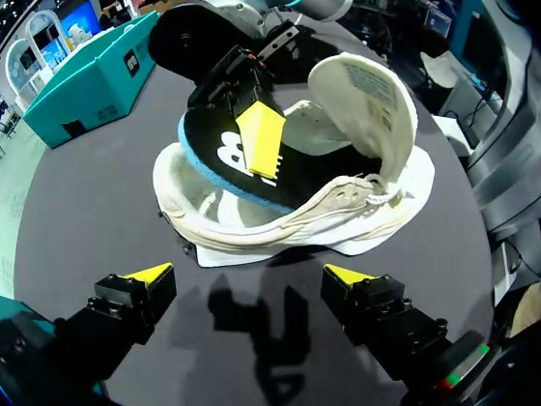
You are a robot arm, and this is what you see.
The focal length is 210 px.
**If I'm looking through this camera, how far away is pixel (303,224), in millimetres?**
around 125 mm

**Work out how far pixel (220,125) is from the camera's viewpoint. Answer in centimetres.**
around 10.6 cm

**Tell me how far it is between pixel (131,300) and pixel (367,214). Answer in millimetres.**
around 163 mm

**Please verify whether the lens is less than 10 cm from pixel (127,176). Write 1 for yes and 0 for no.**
0

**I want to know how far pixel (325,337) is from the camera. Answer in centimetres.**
around 16.6 cm

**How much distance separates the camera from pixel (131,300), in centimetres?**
around 5.5 cm

